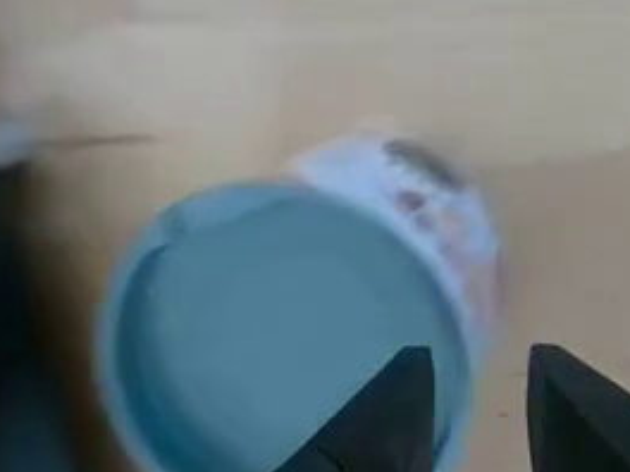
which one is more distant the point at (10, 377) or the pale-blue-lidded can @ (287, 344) the point at (10, 377)
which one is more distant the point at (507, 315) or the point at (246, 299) the point at (507, 315)
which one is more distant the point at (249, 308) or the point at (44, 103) the point at (44, 103)
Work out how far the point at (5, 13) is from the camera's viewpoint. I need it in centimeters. about 18.8 cm
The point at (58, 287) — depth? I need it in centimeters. about 20.2 cm
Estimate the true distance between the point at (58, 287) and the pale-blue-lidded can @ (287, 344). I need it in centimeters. about 9.3 cm
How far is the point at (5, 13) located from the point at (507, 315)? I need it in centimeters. about 13.5 cm
